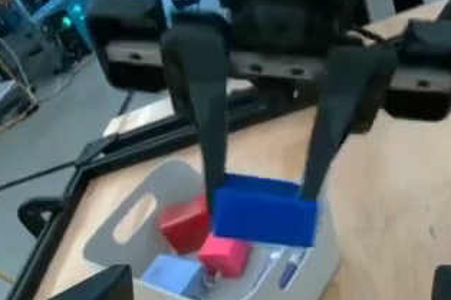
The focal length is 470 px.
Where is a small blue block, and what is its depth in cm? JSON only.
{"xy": [262, 214], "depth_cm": 15.6}
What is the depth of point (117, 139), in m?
0.713
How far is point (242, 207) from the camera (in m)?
0.156
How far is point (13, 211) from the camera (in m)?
2.775
